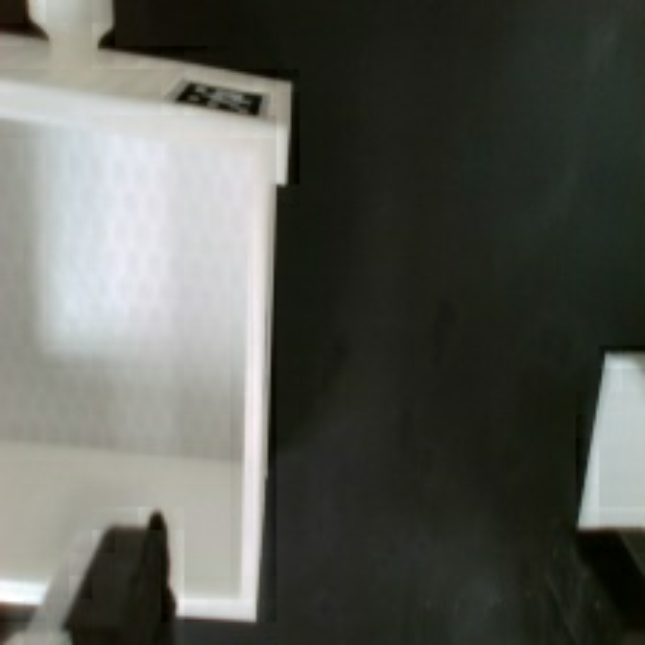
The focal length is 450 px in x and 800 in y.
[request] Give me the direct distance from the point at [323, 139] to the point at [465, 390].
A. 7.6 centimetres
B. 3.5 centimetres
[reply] A
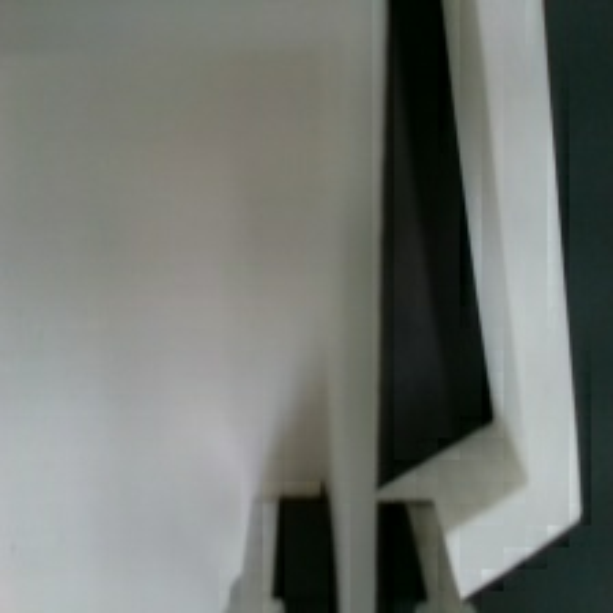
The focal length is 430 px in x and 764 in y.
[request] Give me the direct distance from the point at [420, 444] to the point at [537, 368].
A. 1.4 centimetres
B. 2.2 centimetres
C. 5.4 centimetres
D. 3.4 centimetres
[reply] C
